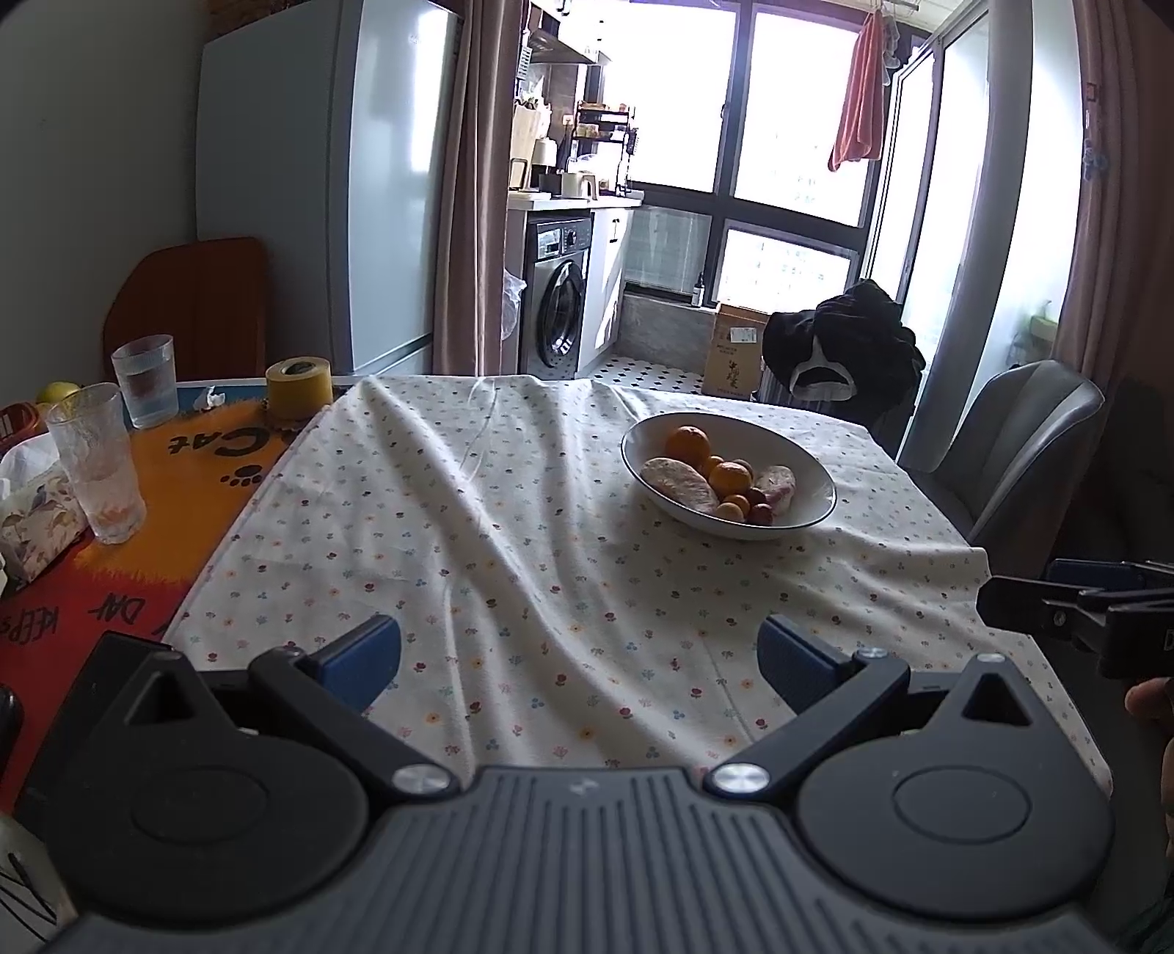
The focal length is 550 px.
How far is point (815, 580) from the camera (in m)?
0.419
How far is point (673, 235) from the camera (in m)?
2.789
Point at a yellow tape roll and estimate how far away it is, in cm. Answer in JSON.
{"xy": [299, 392], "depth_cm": 54.9}
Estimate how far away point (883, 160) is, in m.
2.057
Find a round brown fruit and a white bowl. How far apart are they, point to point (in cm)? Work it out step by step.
Round brown fruit: at (687, 445), depth ≈ 52.4 cm
White bowl: at (735, 439), depth ≈ 56.3 cm
Gap across the image ≈ 6.2 cm
Depth gap = 56.3 − 52.4 = 3.9 cm
Distance = √(gap across the image² + depth gap²) = √(6.2² + 3.9²) = 7.3 cm
